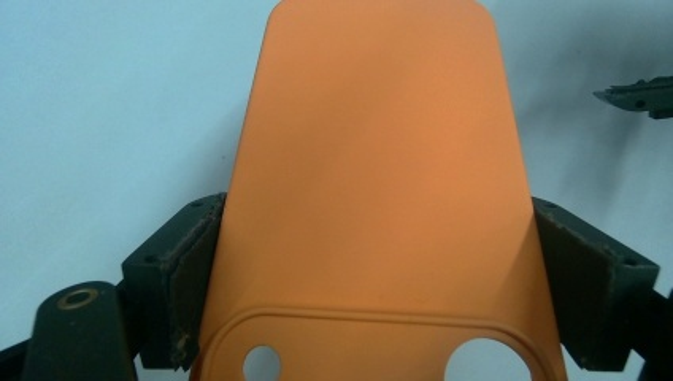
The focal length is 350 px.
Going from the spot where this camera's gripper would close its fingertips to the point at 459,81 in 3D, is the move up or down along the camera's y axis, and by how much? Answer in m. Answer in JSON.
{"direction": "up", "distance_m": 0.037}

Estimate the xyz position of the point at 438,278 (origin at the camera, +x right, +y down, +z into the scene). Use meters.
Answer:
(0.022, 0.019, 0.074)

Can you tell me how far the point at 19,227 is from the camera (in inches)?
6.14

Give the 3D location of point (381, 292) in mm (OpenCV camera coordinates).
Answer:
(9, 21, 72)

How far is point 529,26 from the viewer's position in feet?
0.75

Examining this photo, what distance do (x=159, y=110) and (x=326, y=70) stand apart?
0.13 meters

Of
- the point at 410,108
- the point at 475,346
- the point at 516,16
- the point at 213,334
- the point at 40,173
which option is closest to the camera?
the point at 213,334

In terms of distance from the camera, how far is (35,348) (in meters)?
0.05

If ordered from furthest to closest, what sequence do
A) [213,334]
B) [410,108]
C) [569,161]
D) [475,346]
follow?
[569,161], [475,346], [410,108], [213,334]

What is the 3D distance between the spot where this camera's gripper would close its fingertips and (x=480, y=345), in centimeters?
8.6

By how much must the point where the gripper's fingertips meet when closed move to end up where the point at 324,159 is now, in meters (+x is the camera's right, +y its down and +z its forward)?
(-0.012, -0.015, -0.029)

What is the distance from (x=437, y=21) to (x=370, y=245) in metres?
0.07

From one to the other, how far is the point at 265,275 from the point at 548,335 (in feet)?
0.20

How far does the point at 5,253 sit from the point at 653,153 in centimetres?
33.1

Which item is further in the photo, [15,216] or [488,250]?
[15,216]

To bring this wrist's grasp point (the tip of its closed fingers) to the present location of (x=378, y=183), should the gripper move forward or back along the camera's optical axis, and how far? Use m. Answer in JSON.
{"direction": "back", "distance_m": 0.031}

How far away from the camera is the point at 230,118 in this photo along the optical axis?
0.613 feet

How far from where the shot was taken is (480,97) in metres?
0.09

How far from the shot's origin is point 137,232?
0.520ft

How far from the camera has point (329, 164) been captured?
8.4cm

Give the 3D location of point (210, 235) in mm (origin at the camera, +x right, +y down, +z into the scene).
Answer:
(-28, 10, 76)

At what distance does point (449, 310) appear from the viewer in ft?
0.23

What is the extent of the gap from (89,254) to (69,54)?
0.12m

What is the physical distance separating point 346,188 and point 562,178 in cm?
15.6

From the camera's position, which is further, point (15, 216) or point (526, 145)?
point (526, 145)

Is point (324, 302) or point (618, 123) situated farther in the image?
point (618, 123)

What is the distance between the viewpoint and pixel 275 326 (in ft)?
0.23
